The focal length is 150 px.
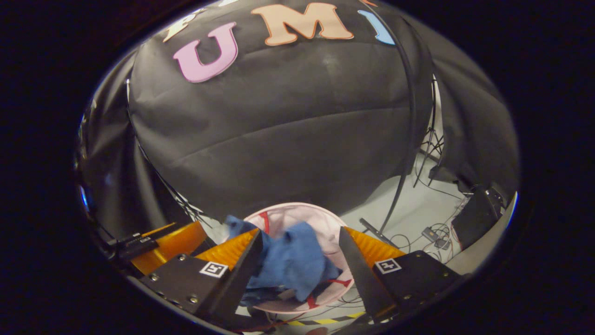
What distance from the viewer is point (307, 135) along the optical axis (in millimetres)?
555

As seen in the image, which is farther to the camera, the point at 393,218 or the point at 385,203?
the point at 385,203

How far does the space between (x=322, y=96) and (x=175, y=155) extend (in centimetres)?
66.6

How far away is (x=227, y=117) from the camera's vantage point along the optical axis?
1.558ft

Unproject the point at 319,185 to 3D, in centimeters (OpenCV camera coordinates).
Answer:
(9.9, 7.9, 72.5)

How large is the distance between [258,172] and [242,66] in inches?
19.42

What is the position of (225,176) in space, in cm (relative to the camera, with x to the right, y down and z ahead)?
(-32.9, 2.5, 60.9)

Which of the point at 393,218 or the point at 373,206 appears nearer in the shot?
the point at 393,218

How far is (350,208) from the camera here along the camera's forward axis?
3.407 feet

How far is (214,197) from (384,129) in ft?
2.948

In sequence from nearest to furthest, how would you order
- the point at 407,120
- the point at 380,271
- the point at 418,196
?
the point at 380,271
the point at 407,120
the point at 418,196

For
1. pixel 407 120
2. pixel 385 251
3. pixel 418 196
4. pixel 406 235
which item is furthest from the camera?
pixel 418 196

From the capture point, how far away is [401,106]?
1.651 ft

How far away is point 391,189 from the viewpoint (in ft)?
3.594

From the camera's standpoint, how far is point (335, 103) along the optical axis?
1.604 ft

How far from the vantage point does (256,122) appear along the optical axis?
1.650 ft

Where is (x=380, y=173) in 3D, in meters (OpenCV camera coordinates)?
(0.490, 0.018, 0.808)

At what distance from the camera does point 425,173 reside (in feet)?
3.455

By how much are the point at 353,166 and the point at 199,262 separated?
71.4 cm

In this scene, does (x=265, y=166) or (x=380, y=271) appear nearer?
(x=380, y=271)

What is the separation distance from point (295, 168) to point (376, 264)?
58.0cm

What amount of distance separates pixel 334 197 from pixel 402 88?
2.469 ft

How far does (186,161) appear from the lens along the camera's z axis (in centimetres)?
51.6
